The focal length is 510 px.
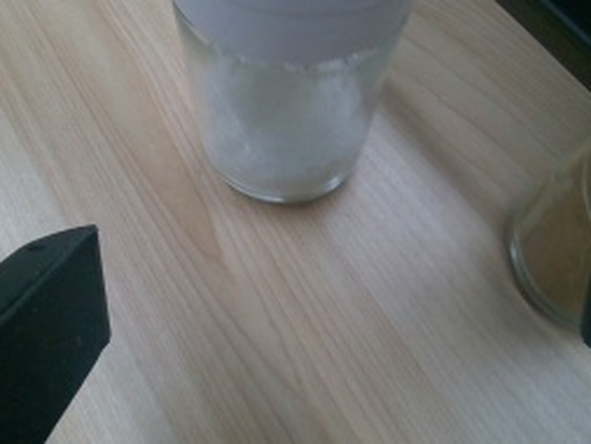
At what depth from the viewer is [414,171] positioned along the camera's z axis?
0.686ft

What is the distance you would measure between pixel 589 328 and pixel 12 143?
0.205m

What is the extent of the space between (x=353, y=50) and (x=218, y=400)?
0.392 feet

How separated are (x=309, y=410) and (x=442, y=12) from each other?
0.631 ft

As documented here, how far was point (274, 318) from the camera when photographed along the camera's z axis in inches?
7.19

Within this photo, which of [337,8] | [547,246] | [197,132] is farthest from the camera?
[197,132]

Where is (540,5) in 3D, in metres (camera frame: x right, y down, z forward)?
(0.120, -0.106, 0.243)

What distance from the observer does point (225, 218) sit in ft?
0.643

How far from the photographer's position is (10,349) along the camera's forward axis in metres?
0.063

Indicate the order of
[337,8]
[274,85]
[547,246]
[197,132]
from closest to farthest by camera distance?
[337,8], [274,85], [547,246], [197,132]

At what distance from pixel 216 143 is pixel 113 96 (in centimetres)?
6.7

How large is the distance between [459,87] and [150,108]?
0.447 feet

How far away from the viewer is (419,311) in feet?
0.613

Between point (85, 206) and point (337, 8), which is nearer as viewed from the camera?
point (337, 8)

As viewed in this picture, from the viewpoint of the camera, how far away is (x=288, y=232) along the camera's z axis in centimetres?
19.5

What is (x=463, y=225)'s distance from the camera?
201mm

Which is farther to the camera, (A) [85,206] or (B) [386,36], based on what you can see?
(A) [85,206]

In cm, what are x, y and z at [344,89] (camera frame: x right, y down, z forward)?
(1.4, -3.7, 14.1)

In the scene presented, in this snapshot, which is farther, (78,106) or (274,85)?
(78,106)

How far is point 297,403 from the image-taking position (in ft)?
0.567

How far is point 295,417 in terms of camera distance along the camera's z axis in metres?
0.171

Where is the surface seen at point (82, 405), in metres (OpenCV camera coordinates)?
(-0.070, 0.060, 0.168)
